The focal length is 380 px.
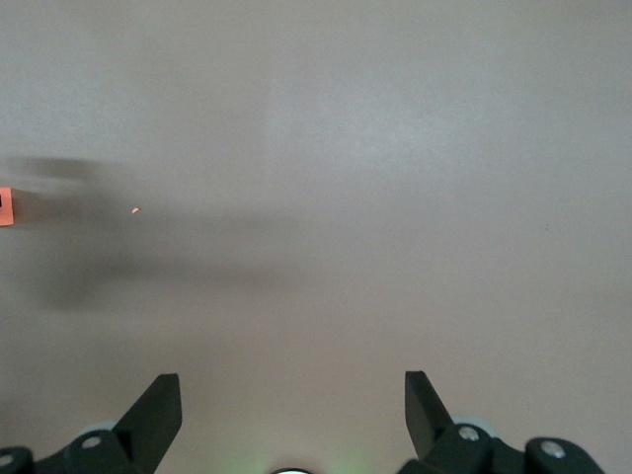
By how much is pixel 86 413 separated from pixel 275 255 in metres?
0.466

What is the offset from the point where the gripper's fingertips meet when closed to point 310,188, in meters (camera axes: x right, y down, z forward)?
(-0.002, -0.141, 0.452)

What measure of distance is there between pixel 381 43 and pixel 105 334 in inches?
26.24

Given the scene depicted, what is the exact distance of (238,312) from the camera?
0.658 metres

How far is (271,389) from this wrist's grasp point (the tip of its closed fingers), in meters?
0.569

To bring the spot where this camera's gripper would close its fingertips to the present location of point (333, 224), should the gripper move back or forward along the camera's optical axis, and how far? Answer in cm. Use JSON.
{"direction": "forward", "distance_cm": 46.3}

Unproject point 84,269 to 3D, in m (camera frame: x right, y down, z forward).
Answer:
(-0.398, 0.052, 0.644)

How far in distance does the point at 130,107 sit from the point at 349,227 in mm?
393

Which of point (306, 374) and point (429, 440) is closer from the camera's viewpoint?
point (429, 440)

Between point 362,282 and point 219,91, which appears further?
point 362,282

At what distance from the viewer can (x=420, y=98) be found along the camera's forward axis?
23.15 inches

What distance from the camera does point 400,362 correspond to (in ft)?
2.214

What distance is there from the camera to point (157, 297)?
0.654 m

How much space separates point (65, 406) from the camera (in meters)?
0.695

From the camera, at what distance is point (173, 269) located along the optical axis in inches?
25.34

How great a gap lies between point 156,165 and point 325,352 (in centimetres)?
42.2

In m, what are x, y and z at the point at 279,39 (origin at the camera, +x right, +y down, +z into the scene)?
(-0.058, -0.299, 0.572)

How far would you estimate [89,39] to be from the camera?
1.883 feet

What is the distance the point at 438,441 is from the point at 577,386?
0.749 metres

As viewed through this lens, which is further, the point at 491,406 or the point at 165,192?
the point at 491,406

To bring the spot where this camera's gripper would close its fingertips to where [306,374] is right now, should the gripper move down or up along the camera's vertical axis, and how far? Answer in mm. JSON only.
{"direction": "down", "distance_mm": 183}

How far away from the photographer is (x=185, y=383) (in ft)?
2.248

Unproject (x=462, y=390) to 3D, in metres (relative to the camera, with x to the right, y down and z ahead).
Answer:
(0.260, 0.274, 0.685)

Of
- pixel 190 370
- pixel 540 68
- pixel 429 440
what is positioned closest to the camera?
pixel 429 440

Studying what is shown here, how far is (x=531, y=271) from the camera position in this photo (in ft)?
2.102

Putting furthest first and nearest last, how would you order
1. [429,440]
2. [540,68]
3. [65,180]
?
[65,180]
[540,68]
[429,440]

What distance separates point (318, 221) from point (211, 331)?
0.880 ft
